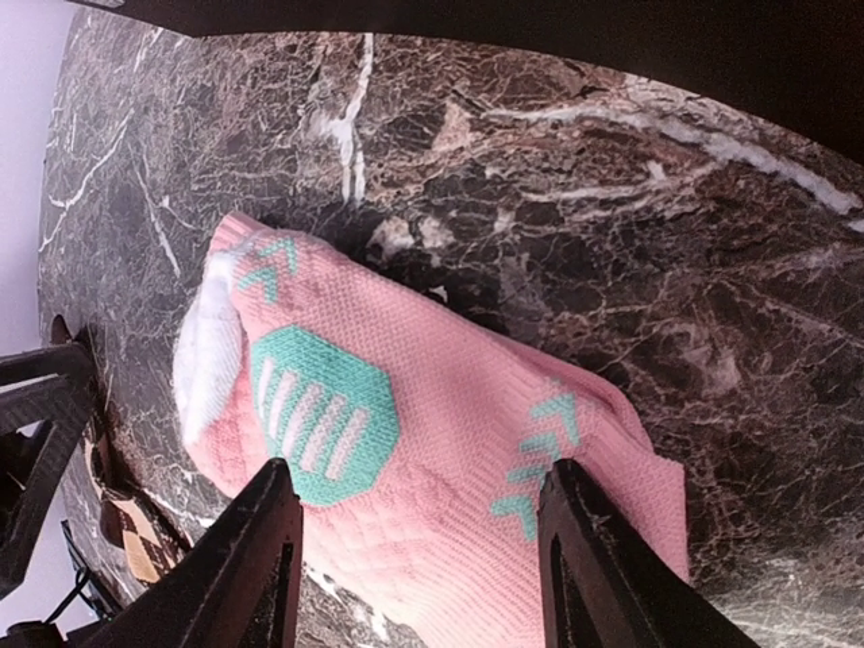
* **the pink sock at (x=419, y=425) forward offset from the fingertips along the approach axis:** 0.027 meters.
